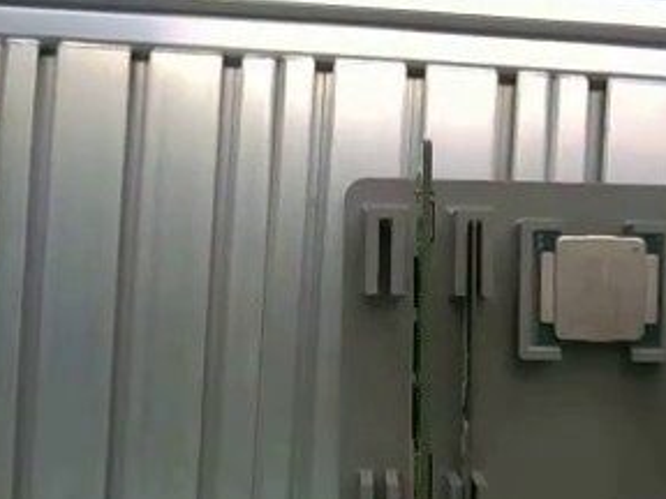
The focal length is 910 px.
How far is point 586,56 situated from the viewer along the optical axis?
1.301 feet

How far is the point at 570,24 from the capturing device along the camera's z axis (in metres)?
0.398

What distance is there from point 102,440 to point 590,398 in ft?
0.686

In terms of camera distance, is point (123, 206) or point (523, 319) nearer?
point (523, 319)

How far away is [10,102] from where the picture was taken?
39.8cm

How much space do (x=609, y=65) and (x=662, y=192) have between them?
60 millimetres

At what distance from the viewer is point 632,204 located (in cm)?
38.7

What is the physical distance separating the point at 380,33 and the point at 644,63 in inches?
4.58

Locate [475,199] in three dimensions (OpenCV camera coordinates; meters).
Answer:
(0.061, -0.021, 0.387)

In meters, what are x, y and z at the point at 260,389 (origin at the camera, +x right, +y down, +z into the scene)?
(-0.031, 0.060, 0.392)

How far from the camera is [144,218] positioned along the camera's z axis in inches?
15.56

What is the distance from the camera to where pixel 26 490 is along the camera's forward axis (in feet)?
1.281

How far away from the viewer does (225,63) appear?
404mm

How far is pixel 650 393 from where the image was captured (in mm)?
383

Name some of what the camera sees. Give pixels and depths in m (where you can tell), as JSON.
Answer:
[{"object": "processor chip", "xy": [602, 289], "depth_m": 0.371}, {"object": "ram", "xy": [424, 366]}]

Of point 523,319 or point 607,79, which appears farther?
point 607,79

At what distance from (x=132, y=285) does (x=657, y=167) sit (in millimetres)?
233
